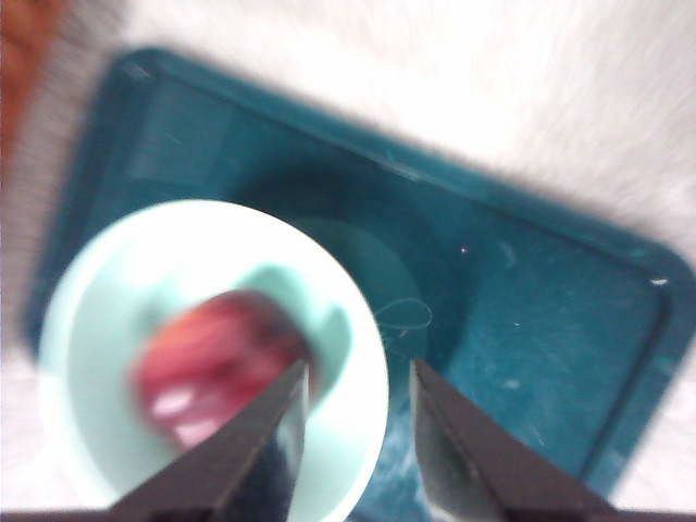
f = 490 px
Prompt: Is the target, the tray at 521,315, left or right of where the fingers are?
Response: Right.

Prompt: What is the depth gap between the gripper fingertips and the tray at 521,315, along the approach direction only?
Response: 66 mm.

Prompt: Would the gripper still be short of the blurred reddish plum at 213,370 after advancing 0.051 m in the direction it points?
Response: No.

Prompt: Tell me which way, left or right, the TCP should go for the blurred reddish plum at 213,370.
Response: Left.

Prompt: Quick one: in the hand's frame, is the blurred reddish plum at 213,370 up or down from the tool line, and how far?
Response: Down: 23 mm.

